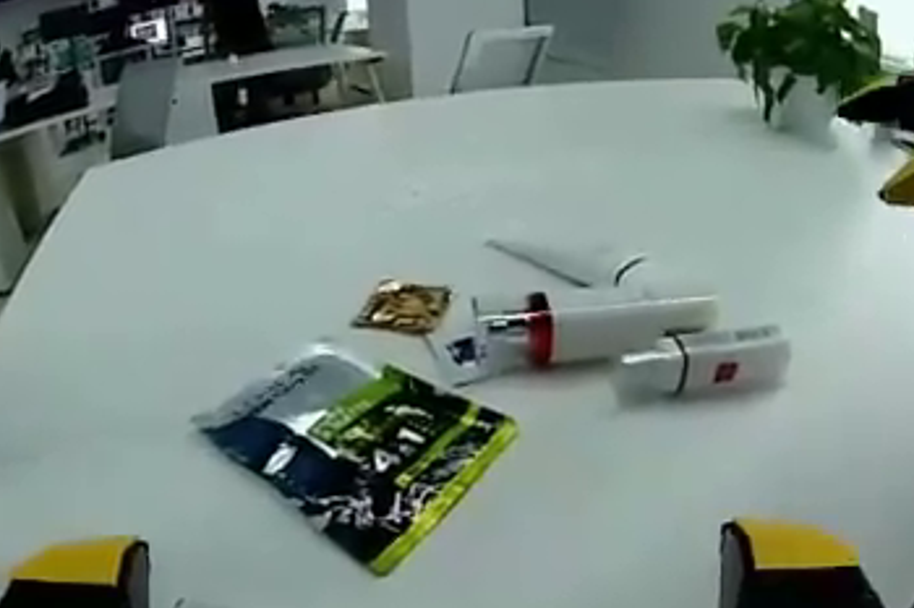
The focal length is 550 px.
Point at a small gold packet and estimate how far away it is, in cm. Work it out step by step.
Location: (400, 309)
Endpoints: (366, 301), (444, 312)
Size in the image = √((444 - 366)² + (312 - 301)²) = 79 px
True size ≈ 6.3 cm
Depth = focal length · true size / size in the image = 550 · 6.3 / 79 = 43.9 cm
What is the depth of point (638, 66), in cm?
298.0
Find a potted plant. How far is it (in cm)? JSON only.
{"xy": [805, 50], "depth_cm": 77.6}
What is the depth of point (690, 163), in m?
0.718
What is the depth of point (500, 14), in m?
2.889
